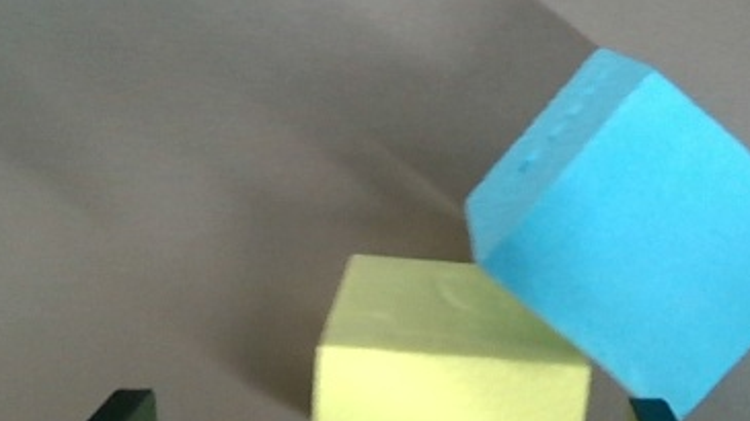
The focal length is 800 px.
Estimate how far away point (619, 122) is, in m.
0.17
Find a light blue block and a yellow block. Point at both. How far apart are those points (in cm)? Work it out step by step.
Light blue block: at (629, 218), depth: about 17.2 cm
Yellow block: at (446, 395), depth: about 17.7 cm
Gap across the image: about 5.6 cm
Depth gap = 17.7 - 17.2 = 0.5 cm
Straight-line distance = sqrt(gap across the image^2 + depth gap^2) = sqrt(5.6^2 + 0.5^2) = 5.6 cm
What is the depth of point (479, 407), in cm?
17.8
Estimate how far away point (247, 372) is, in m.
0.24
